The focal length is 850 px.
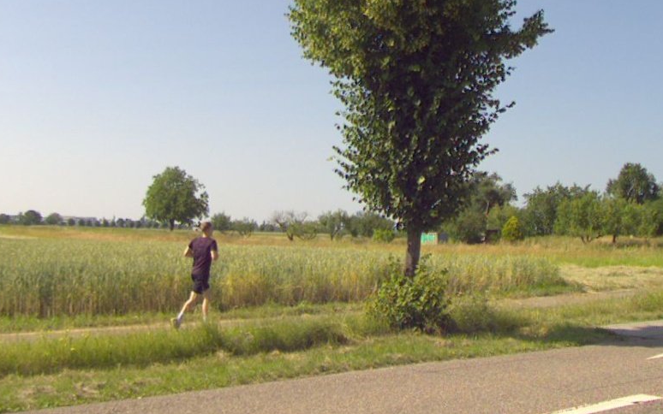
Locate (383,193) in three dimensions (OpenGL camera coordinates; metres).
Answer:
(0.87, 0.21, -14.72)

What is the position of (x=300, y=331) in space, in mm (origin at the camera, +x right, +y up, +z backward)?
(-496, -1885, -13234)

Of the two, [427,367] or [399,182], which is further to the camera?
[399,182]

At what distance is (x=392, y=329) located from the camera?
14.4 metres

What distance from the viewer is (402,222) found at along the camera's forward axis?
15.0 m

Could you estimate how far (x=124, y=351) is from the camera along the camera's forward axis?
11.2m

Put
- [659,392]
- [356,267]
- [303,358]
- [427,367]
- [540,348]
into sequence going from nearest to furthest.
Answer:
[659,392], [427,367], [303,358], [540,348], [356,267]

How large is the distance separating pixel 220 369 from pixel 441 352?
11.3 ft

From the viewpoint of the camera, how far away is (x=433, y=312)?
14.5 metres

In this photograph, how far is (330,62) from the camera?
14343 mm

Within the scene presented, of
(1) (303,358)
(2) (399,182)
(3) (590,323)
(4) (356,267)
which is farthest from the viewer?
(4) (356,267)

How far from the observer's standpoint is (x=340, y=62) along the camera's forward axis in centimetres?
1420

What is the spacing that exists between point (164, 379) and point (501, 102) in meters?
8.35

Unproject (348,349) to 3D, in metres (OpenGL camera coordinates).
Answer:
(0.24, -2.06, -12.68)

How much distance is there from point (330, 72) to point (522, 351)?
632cm

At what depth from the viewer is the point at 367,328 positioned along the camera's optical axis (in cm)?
1416

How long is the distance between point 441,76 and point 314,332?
4.59 meters

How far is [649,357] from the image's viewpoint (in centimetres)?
1198

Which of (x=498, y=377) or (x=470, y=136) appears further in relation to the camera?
(x=470, y=136)

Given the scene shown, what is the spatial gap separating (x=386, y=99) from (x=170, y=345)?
5.32 meters

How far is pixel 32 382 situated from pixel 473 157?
8.82m

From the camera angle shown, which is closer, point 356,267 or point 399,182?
point 399,182

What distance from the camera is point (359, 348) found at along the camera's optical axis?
12.4m
